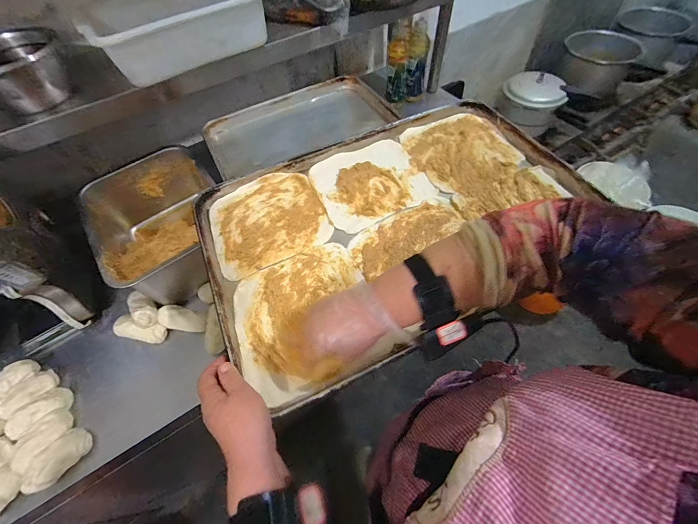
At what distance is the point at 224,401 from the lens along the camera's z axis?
32.8 cm

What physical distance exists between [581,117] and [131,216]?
1983 mm

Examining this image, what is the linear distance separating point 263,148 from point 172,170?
264 millimetres

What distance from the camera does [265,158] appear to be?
714mm

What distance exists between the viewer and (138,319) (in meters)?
0.616

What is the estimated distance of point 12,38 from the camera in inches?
23.18

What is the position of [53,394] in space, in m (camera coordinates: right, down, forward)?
(-0.559, 0.249, 0.573)

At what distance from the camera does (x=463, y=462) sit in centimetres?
24.9

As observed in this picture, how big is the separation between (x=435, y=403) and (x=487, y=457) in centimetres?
18.0

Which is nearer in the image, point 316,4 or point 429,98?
point 316,4

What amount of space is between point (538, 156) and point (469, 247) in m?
0.380

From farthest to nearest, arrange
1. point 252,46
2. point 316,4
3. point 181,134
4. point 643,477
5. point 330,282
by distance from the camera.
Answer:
point 181,134
point 316,4
point 252,46
point 330,282
point 643,477

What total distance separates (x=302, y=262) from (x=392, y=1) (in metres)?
0.700

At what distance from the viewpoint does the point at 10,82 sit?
1.851 feet

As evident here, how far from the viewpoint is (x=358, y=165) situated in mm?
558

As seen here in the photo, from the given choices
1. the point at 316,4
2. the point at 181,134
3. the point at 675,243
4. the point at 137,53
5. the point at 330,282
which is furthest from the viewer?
the point at 181,134

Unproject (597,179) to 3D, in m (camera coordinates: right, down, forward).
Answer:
(1.256, -0.416, 1.532)

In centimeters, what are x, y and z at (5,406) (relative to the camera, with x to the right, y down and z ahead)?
(-63.0, 26.6, 55.6)

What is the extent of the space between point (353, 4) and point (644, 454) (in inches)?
37.06

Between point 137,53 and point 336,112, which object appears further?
point 336,112

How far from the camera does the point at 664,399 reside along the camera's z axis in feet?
0.629

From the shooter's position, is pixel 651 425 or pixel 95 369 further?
pixel 95 369

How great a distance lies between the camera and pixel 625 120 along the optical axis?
1842mm
